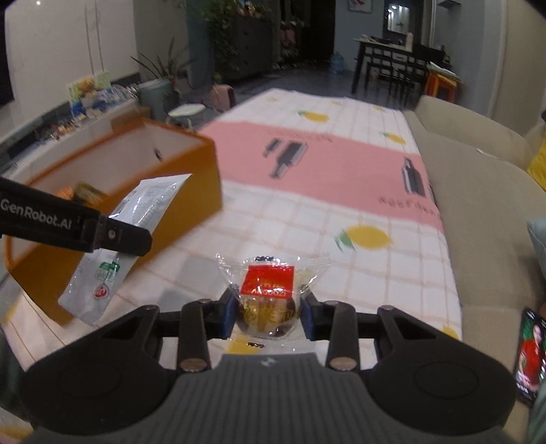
A hand reaching in from which edge of the photo is less likely to knock the orange box located at (x=148, y=148), left or right?
[A] right
[B] left
[A]
Sweeping sideways from the photo's centre, which direction gets you to the white pouch before you hit the edge, left or right?
[A] left
[B] right
[A]
Would taping a card over the right half of the image leave the orange box located at (x=148, y=148) mostly uncovered?
[A] yes
[B] no
[A]
